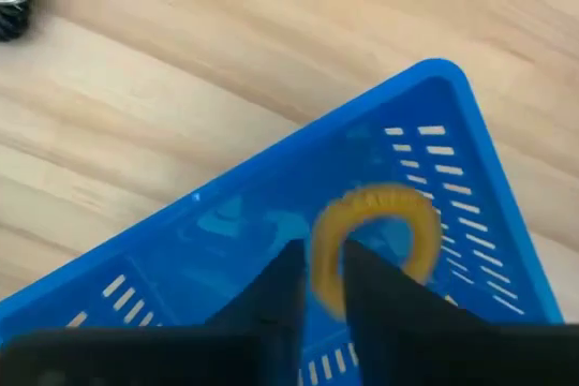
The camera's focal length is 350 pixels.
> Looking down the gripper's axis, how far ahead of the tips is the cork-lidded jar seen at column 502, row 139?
Not in this picture.
